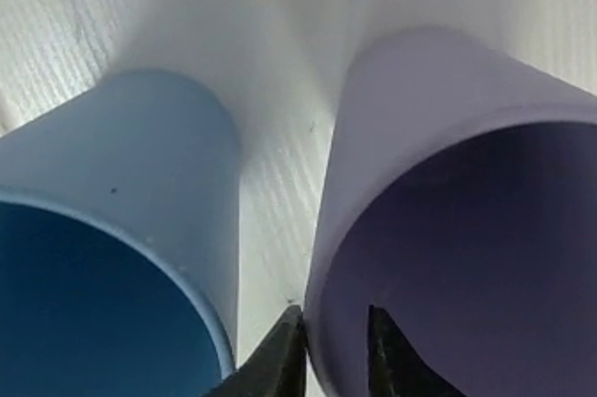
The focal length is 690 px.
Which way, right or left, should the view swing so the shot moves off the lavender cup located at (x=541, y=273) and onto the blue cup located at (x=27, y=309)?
left
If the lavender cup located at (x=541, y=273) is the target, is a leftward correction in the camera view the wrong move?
yes
